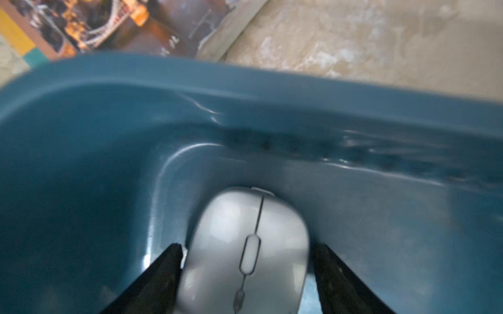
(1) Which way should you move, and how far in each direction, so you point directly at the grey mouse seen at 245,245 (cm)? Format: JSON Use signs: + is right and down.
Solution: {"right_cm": -0.2, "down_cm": -2.0}
